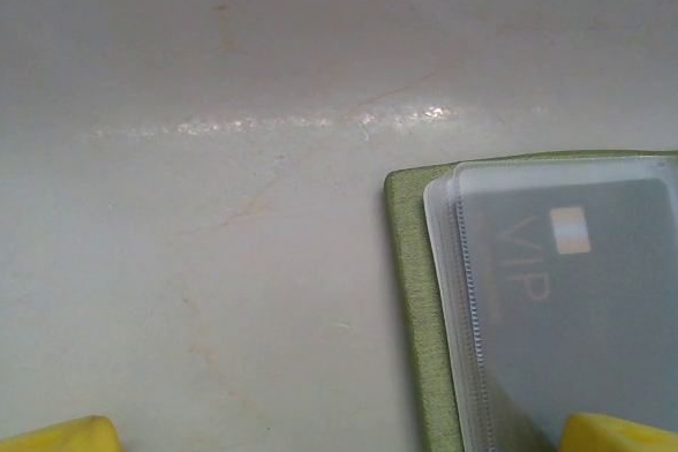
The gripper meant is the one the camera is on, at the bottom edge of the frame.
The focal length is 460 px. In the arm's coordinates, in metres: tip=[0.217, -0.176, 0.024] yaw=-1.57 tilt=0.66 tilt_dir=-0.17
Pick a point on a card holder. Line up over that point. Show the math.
Card holder: at (415, 340)
Spot straight below the gripper: (331, 430)
Error right in the image ≈ 0.019 m
Error up in the image ≈ 0.020 m
Image right, in the arm's axes = (cos(yaw), sin(yaw)) = (cos(-1.57), sin(-1.57)) = (0.001, -1.000)
Image up, in the arm's axes = (-sin(yaw), cos(yaw)) = (1.000, 0.001)
Move = error right × image right + error up × image up = 0.019 × (0.001, -1.000) + 0.020 × (1.000, 0.001) = (0.020, -0.019) m
Goal = tip + move = (0.217, -0.176) + (0.020, -0.019) = (0.237, -0.195) m
Length of the move = √(0.020² + (-0.019)²) = 0.028 m
Already lined up (within 0.02 m)? 0.028 ≥ 0.02, so no
